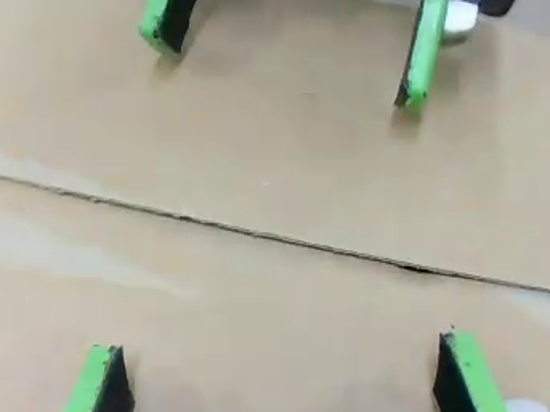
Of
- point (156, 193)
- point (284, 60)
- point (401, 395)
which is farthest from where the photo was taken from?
point (284, 60)

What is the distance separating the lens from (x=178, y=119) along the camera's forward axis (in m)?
0.198

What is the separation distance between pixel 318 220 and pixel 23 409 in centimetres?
10.5

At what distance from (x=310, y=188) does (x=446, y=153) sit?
0.050 metres

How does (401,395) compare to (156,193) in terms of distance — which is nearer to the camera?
(401,395)

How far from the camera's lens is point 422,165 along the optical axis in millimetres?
189

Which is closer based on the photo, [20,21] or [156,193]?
[156,193]

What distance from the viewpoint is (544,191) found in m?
0.184

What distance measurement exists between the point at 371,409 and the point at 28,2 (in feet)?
0.717

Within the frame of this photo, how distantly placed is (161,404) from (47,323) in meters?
0.043

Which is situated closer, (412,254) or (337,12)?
(412,254)

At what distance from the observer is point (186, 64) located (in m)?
0.212

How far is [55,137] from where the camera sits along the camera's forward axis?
0.195 m

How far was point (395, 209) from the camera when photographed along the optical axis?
181 millimetres

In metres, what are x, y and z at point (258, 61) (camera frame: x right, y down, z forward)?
(-0.006, -0.054, 0.213)

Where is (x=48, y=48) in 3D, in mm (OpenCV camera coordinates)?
(-92, -64, 218)

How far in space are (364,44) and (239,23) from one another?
5.1cm

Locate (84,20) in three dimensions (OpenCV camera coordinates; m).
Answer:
(-0.080, -0.078, 0.227)

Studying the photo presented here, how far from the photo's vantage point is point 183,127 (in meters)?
0.197

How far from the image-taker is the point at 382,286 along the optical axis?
168 mm

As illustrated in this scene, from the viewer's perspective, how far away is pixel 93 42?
21.9 cm

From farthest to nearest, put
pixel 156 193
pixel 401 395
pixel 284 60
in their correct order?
pixel 284 60, pixel 156 193, pixel 401 395

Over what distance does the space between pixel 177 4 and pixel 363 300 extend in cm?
11.8
